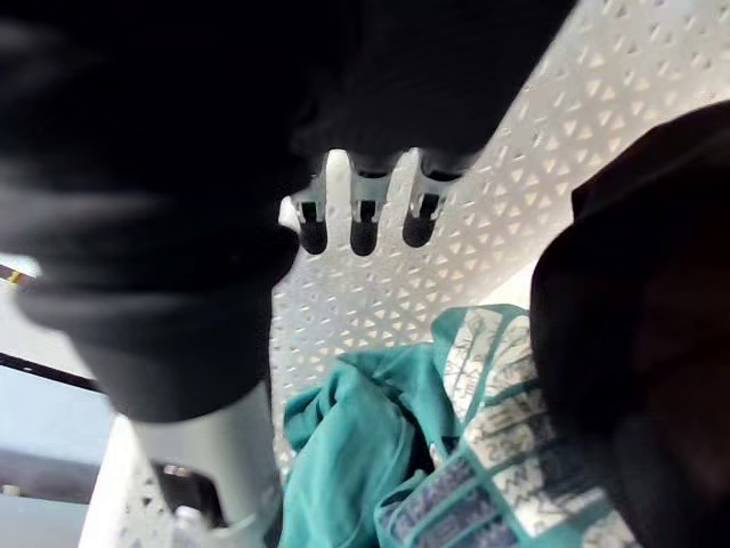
The patterned cloth at (502, 456) is at a depth of 134 mm.
The patterned cloth at (502, 456) and the surface at (454, 470) sit about 21 mm from each other.
Seen from the camera, the surface at (454, 470) lies at a depth of 141 mm.
Measured point to point, the surface at (475, 397) and the surface at (493, 433) are 21 mm apart.
In this photo, of the surface at (475, 397) and the surface at (106, 473), the more distant one is the surface at (106, 473).
The distance from the camera to the surface at (560, 531) is 117 mm.
